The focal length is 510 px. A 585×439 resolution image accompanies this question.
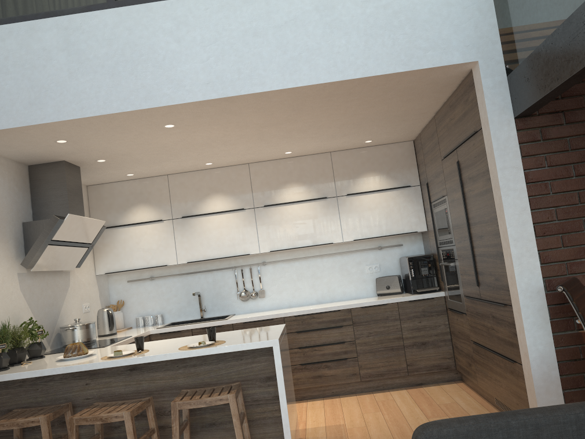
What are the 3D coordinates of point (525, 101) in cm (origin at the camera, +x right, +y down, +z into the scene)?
(136, -69, 301)

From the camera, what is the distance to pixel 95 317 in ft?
17.0

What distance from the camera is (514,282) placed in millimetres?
3141

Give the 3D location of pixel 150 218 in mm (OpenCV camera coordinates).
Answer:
(-1475, -15, 5343)

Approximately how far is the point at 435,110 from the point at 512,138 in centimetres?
117

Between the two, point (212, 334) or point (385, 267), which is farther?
point (385, 267)

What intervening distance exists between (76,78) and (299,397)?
3.39 meters

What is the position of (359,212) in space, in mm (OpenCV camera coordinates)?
(685, -68, 5264)

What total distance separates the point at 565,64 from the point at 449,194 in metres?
1.82

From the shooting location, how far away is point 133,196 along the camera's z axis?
5372 mm

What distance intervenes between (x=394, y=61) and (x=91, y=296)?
3720 millimetres

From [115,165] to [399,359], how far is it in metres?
3.21

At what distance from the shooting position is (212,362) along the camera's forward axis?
3356 millimetres

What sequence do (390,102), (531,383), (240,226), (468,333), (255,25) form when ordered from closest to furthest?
(531,383), (255,25), (390,102), (468,333), (240,226)

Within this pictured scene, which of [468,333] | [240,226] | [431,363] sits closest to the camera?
[468,333]

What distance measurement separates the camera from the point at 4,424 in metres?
3.01

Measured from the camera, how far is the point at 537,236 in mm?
3126

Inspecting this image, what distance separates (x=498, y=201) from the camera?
10.6ft

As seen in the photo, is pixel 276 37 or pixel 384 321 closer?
pixel 276 37

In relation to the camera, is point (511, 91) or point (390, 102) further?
point (390, 102)

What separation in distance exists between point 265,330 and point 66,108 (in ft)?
6.56

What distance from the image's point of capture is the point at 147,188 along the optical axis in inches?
212

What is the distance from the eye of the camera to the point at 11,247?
3.90 m
